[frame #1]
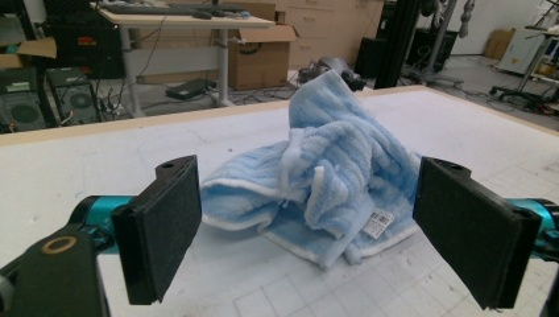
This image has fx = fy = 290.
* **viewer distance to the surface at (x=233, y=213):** 20.1 cm
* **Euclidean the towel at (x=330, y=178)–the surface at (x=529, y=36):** 441.4 cm
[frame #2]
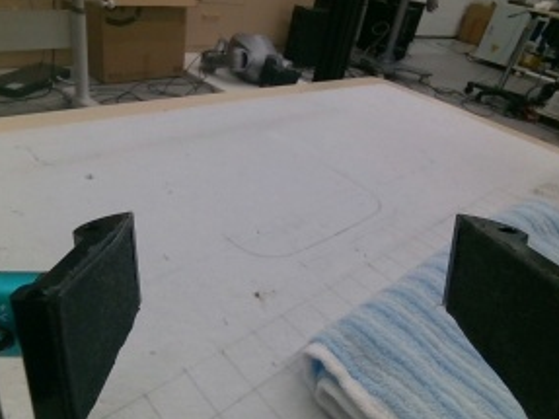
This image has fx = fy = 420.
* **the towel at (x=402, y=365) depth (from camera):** 20.2 cm
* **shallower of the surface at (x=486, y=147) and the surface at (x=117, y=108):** the surface at (x=117, y=108)
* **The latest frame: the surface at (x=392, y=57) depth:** 356.3 cm
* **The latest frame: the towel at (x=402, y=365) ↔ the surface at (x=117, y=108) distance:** 34.6 cm
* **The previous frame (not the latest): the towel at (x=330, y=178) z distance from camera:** 19.1 cm
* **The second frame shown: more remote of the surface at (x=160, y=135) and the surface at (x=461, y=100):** the surface at (x=461, y=100)
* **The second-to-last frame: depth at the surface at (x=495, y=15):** 396.1 cm
